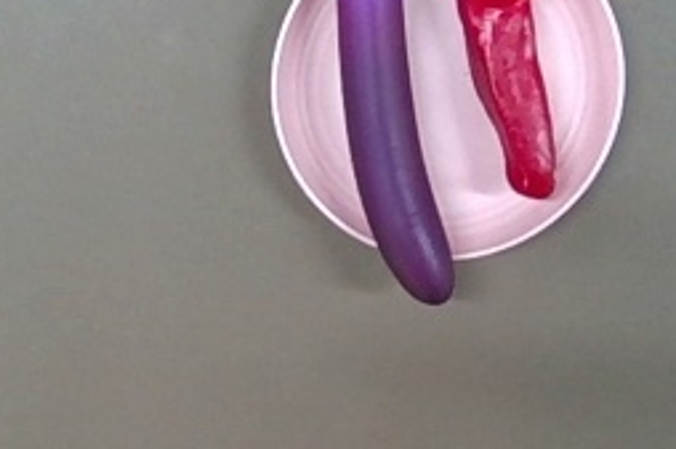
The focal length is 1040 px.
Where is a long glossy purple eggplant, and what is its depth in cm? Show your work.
Position in the image: (395, 184)
Edge pixels: (341, 78), (407, 68)
Size in the image = sqrt((407 - 341)**2 + (78 - 68)**2) = 67 px
Actual size ~ 3.5 cm
Distance from the camera = focal length * actual size / size in the image = 1040 * 3.5 / 67 = 54.3 cm
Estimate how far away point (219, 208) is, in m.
0.626
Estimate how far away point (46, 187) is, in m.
0.626
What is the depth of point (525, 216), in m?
0.605
